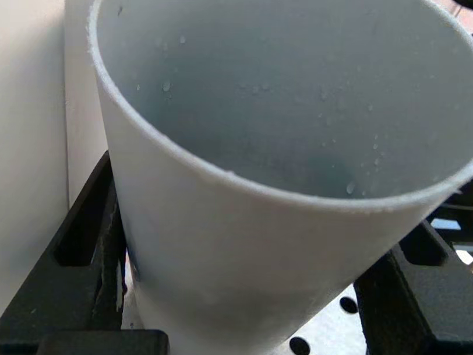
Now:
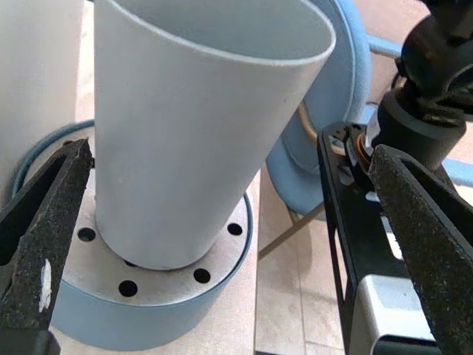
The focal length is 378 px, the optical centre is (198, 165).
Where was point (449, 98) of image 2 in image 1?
out of view
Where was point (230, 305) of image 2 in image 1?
out of view
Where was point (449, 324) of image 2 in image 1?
on the gripper
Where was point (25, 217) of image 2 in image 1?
on the gripper
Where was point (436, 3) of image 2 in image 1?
out of view
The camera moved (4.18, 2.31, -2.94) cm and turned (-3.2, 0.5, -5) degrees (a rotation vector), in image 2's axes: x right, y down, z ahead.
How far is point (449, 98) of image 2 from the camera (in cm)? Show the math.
Same point in image 1: out of view, so can't triangulate
Depth by eye ≈ 33.2 cm
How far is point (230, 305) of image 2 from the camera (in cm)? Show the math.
Same point in image 1: out of view, so can't triangulate
Depth by eye ≈ 23.5 cm
